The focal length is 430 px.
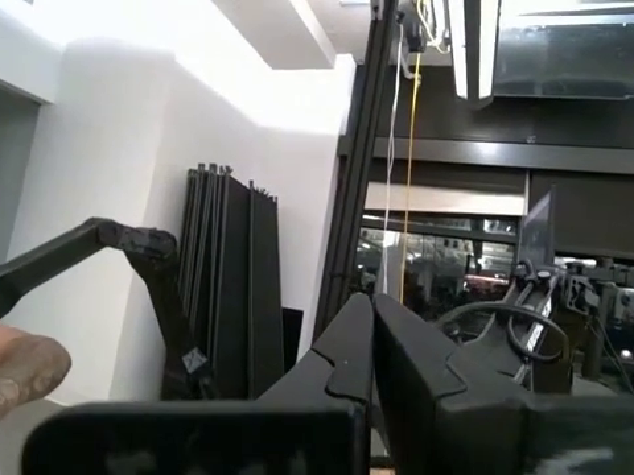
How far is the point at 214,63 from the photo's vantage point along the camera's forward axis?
3.377m

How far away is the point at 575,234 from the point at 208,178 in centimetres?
279.1

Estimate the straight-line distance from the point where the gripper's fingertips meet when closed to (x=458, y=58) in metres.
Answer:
2.456

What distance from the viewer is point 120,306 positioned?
2.950 metres

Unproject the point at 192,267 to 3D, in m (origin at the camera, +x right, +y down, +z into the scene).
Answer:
(-0.867, 0.208, 3.017)

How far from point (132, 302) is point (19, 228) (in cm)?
109.8

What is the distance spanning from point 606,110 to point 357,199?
333.7 cm

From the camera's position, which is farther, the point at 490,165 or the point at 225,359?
the point at 490,165

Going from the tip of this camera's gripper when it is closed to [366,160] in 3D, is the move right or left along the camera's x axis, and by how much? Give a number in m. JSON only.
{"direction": "right", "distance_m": 0.072}

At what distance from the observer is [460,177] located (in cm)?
351.0

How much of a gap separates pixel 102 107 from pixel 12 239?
1.201m

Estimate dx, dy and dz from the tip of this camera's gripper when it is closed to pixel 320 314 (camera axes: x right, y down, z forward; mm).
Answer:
(-8, 113, 623)

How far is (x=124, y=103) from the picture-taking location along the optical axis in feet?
10.175

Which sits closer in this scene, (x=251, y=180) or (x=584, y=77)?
(x=584, y=77)

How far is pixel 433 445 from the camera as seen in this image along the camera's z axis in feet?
0.196

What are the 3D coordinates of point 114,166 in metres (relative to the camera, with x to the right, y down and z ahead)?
(-1.422, -0.496, 3.048)

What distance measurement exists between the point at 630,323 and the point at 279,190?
9.511 ft

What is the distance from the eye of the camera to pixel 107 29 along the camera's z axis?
3.210 metres

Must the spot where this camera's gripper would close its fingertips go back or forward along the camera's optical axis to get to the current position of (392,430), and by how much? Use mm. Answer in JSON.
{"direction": "back", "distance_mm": 25}

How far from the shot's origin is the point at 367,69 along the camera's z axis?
0.758 metres

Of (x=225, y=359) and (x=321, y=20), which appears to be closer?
(x=225, y=359)

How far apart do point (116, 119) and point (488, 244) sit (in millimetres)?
2971

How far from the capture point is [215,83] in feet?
11.136

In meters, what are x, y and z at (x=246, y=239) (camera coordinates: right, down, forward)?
(-0.526, 0.015, 3.234)

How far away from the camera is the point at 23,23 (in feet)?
10.102
